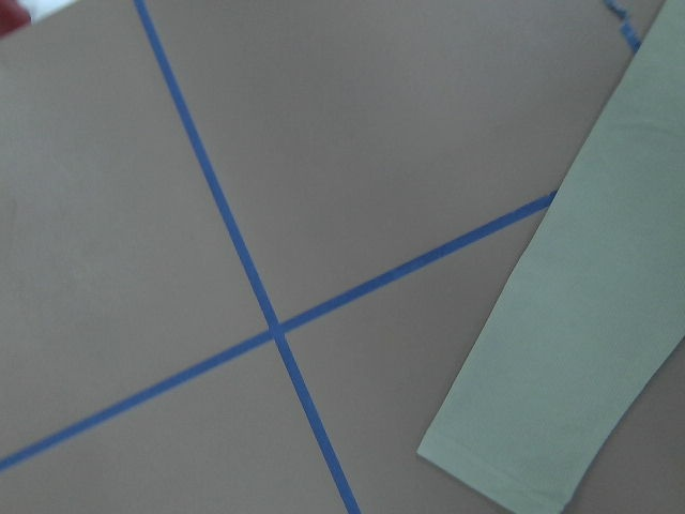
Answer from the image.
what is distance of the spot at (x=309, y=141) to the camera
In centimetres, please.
45.2 cm.

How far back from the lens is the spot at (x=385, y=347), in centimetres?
41.7 cm.

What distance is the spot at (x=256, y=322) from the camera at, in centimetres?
42.9 cm.

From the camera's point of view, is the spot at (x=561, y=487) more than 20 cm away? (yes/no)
Yes.

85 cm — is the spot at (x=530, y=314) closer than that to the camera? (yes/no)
Yes.

